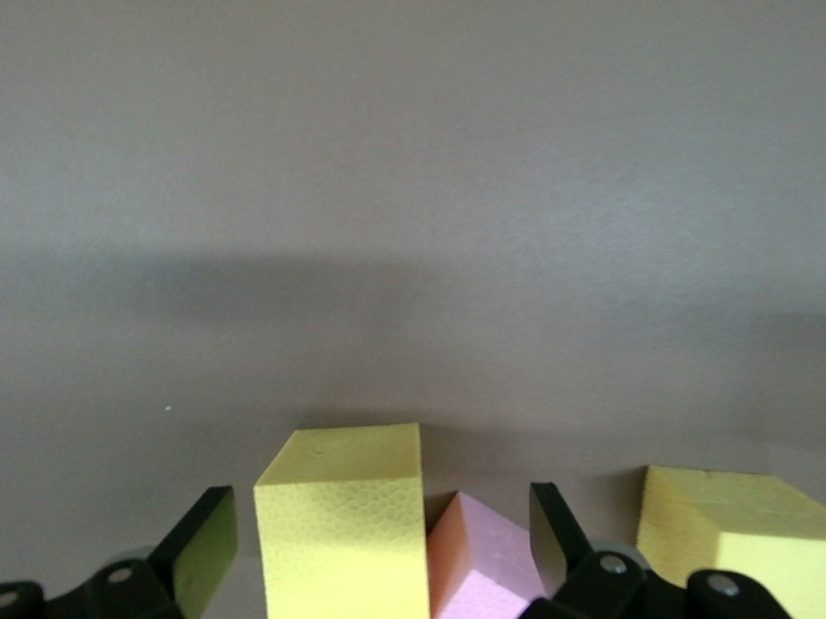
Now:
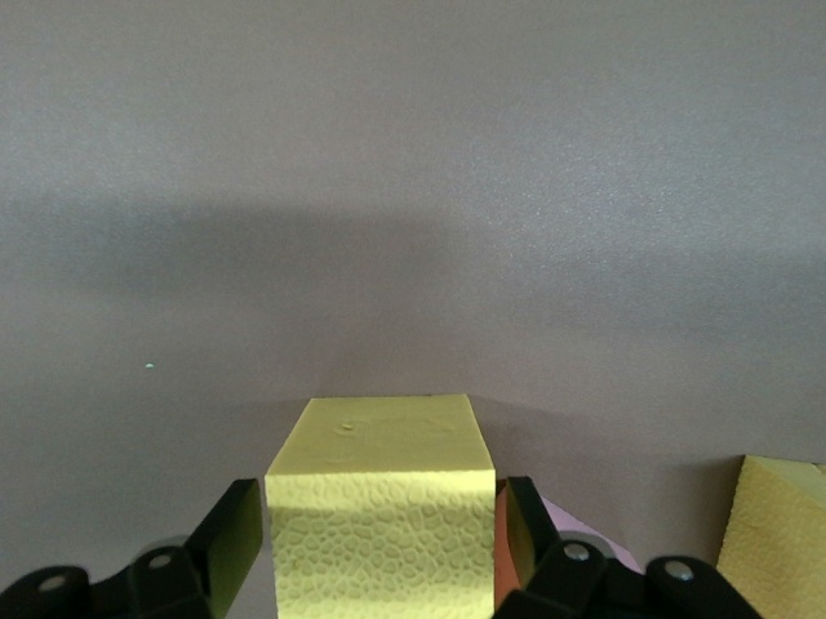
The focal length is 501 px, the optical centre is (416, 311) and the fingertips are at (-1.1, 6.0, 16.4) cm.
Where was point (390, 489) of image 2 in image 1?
[346, 494]
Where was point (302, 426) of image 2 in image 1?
[286, 450]
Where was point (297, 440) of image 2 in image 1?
[281, 460]
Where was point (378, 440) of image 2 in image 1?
[341, 460]
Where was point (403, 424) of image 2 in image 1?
[364, 448]
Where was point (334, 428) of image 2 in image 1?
[310, 452]
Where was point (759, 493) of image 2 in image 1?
[656, 495]
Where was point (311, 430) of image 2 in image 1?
[292, 453]
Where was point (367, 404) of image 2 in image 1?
[338, 433]
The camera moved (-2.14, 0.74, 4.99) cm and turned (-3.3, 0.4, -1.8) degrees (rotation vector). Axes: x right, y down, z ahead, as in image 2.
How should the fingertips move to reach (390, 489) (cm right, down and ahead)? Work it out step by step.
In image 1: (346, 494)
Lens distortion: small
Corrected for the turn = (346, 494) rotated by (3.3, -0.4, 1.8) degrees = (339, 460)
Shift in x = 339 - 390 = -51 px
Pixels from centre = 339 - 416 = -77 px
Depth = (focal length * move right - pixels from centre * move ahead) / shift = (501 * (-2.14) - (-77) * 4.99) / (-51) = (-1072.14 - (-384.23)) / (-51) = -687.91 / (-51) = 13.5 cm
Right of the camera = (x - centre x) * depth / focal length = (390 - 416) * 13.5 / 501 = -0.7 cm
Down from the camera = (y - centre y) * depth / focal length = (489 - 311) * 13.5 / 501 = 4.8 cm
From the fingertips = (right, down, depth) - fingertips = (-0.7, 4.8, 13.5) - (-1.1, 6.0, 16.4) = (0.4, -1.2, -2.9) cm
Is that point where the fingertips would close? maybe
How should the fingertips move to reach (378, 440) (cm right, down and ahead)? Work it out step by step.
In image 1: (341, 460)
Lens distortion: small
Corrected for the turn = (341, 460) rotated by (3.3, -0.4, 1.8) degrees = (334, 427)
Shift in x = 334 - 378 = -44 px
Pixels from centre = 334 - 416 = -82 px
Depth = (focal length * move right - pixels from centre * move ahead) / shift = (501 * (-2.14) - (-82) * 4.99) / (-44) = (-1072.14 - (-409.18)) / (-44) = -662.96 / (-44) = 15.1 cm
Right of the camera = (x - centre x) * depth / focal length = (378 - 416) * 15.1 / 501 = -1.1 cm
Down from the camera = (y - centre y) * depth / focal length = (440 - 311) * 15.1 / 501 = 3.9 cm
From the fingertips = (right, down, depth) - fingertips = (-1.1, 3.9, 15.1) - (-1.1, 6.0, 16.4) = (0.0, -2.1, -1.3) cm
Is that point where the fingertips would close? no
